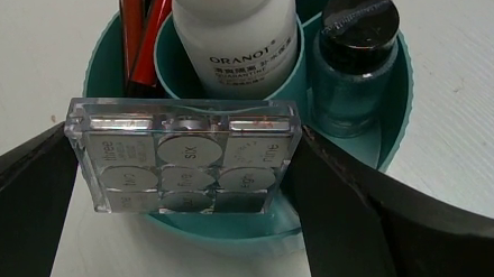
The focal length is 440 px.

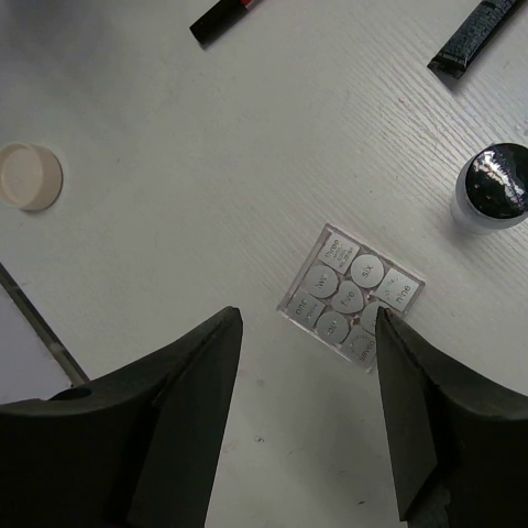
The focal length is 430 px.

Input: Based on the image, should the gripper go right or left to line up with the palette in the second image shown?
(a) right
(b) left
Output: a
